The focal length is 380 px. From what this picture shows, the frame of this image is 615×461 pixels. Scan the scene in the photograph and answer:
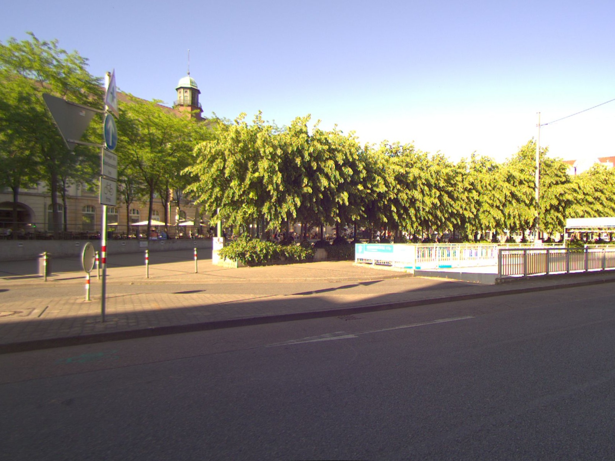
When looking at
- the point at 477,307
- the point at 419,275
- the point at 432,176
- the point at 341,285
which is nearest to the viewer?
the point at 477,307

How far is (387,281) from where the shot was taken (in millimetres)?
12325

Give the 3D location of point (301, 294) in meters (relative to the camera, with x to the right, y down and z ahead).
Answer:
(-0.13, 1.47, 9.01)

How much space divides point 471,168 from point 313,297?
78.4 ft

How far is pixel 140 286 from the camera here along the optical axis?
437 inches

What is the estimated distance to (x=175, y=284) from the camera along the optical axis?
1145 cm

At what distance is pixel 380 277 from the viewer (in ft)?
43.5

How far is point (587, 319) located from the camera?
254 inches

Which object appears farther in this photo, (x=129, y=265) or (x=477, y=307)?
(x=129, y=265)

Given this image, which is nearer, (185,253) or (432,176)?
(185,253)

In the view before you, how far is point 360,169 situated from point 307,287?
13.3 metres

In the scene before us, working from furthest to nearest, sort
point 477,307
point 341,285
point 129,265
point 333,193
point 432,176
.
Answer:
point 432,176 > point 333,193 > point 129,265 > point 341,285 > point 477,307

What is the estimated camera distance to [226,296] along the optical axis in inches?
345

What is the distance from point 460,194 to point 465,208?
1.29 m

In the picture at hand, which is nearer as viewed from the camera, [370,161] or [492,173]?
[370,161]

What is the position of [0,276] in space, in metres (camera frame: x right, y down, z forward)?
(-10.21, 1.49, 13.39)

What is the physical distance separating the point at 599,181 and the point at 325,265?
26595 millimetres

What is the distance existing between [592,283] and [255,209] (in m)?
13.7

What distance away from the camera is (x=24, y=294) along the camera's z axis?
9.82 m

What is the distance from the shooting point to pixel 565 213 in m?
28.1

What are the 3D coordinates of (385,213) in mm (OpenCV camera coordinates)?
(5168, -1095, 24834)

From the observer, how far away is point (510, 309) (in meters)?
7.74

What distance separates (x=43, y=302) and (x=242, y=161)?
1061 cm
